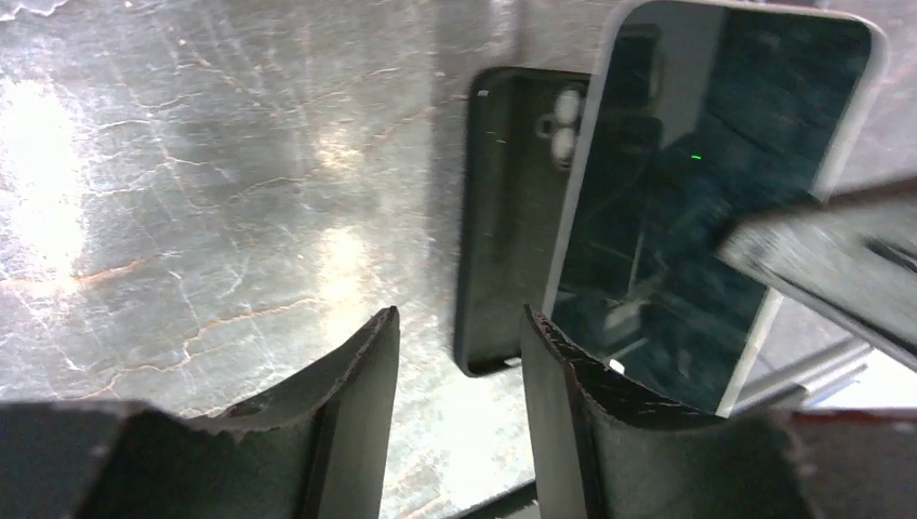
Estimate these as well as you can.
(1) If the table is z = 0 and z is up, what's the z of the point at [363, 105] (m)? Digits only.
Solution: 0.000
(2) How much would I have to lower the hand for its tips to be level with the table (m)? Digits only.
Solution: 0.068
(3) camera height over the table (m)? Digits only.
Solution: 0.181
